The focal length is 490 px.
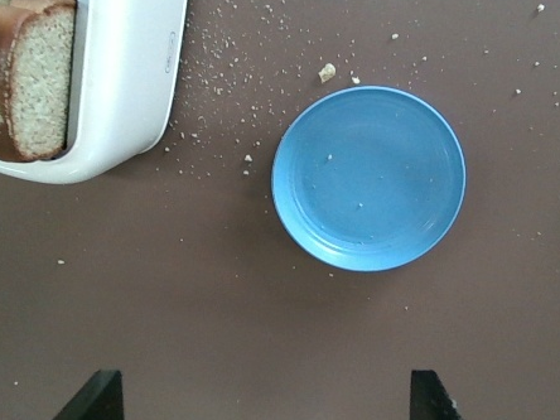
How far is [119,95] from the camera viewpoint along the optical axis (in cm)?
36.9

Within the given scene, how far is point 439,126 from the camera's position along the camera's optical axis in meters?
0.47

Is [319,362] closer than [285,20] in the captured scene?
No

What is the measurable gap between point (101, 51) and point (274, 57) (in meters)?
0.19

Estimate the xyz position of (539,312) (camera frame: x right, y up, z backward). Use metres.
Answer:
(0.301, -0.118, -0.556)

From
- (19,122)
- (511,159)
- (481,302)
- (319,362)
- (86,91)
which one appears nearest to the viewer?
(19,122)

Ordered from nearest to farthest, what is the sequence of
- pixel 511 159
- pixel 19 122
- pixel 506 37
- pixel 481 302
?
pixel 19 122, pixel 506 37, pixel 511 159, pixel 481 302

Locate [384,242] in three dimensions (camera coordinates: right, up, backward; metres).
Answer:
(0.114, -0.036, -0.533)

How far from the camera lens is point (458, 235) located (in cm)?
53.3

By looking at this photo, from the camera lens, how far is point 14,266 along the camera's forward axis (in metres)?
0.59

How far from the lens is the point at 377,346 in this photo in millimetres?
590

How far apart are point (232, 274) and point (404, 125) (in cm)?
25.6

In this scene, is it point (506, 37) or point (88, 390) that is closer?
point (88, 390)

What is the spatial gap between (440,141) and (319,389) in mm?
342

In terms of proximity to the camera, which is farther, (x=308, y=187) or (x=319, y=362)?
(x=319, y=362)

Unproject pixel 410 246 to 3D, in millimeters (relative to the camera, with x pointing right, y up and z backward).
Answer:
(141, -39, -523)

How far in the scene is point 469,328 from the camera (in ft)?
1.87

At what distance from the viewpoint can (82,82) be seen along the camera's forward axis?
349 millimetres

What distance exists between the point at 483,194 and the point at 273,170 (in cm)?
22.7

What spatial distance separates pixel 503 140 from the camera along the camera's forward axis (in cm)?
49.4

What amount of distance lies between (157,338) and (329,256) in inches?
9.66

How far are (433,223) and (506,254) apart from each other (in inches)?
3.86

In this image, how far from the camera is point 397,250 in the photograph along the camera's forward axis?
1.728ft
